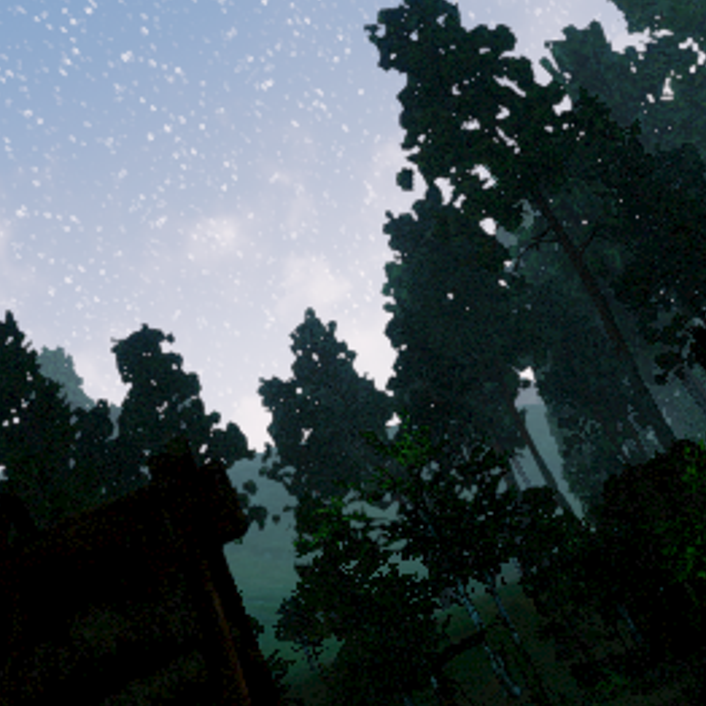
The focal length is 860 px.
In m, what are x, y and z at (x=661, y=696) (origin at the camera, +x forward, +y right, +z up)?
(29.15, 9.49, -10.29)

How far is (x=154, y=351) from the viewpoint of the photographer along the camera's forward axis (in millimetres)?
77874

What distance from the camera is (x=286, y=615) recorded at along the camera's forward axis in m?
65.6

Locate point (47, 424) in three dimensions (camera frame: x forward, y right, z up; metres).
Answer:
(67.03, -23.34, -5.06)

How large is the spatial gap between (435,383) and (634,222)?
22176mm

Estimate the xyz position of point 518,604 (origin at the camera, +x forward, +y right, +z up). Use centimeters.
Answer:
(6689, 1192, -1761)

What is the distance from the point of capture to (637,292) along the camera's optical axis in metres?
71.7

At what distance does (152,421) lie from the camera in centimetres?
7500

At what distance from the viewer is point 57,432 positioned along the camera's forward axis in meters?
65.8

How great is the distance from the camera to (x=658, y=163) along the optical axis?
78220mm

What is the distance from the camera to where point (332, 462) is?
79613 mm

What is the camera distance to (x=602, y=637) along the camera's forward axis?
168 ft

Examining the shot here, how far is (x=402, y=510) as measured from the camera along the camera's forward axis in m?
48.0
